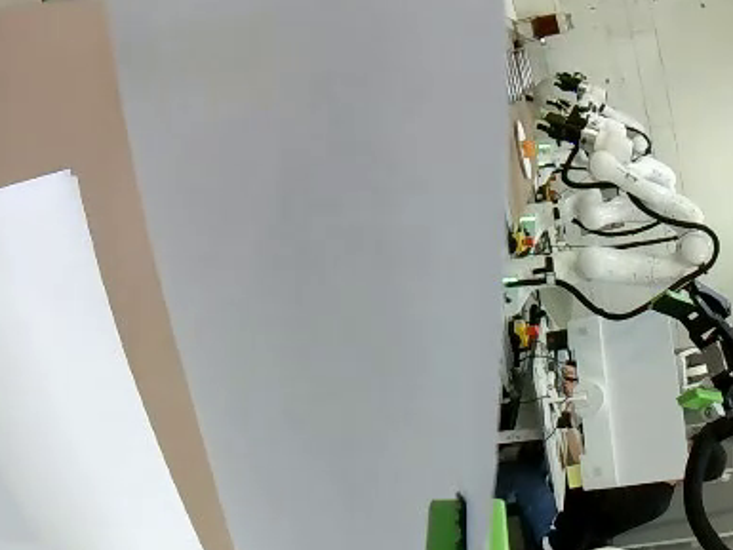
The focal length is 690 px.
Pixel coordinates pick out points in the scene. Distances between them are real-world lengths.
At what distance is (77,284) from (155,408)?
0.290ft

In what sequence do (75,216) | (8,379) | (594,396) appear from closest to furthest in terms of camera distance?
(8,379) → (75,216) → (594,396)

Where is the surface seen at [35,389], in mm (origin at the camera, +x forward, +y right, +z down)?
(304, -162, 51)

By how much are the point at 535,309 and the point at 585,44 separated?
10.187 feet

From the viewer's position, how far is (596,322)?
225.3 cm

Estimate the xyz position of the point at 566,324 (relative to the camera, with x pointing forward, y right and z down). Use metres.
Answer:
(2.414, 0.725, 0.174)

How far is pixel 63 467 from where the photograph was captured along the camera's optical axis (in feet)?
1.01

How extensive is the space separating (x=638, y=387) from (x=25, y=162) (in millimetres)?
2192

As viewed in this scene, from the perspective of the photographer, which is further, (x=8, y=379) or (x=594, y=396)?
(x=594, y=396)

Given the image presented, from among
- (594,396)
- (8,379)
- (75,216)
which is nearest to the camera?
(8,379)

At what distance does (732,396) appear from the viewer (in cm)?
52.0

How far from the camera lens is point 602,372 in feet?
7.22

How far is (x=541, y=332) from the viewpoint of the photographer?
2481 mm

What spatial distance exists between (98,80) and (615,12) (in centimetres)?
506.4

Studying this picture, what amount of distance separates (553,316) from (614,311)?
327 mm

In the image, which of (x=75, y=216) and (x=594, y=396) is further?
(x=594, y=396)

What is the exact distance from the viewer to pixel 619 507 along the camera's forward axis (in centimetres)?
246.7

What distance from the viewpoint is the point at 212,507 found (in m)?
0.42

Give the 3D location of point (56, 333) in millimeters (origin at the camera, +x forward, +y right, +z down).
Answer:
(325, -158, 26)

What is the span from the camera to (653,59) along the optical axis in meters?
4.63

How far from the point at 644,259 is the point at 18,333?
6.986 ft

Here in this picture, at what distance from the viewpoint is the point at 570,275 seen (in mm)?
2221
